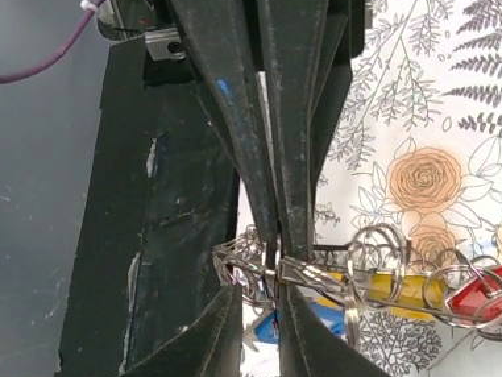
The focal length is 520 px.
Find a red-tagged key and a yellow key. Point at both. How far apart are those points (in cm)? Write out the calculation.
Red-tagged key: at (469, 302), depth ≈ 16.6 cm
Yellow key: at (435, 294), depth ≈ 16.9 cm
Difference across the image ≈ 1.1 cm
Depth difference = 16.9 - 16.6 = 0.3 cm
Total distance = √(difference across the image² + depth difference²) = √(1.1² + 0.3²) = 1.1 cm
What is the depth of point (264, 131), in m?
0.135
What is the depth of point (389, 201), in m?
0.289
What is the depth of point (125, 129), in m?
0.394
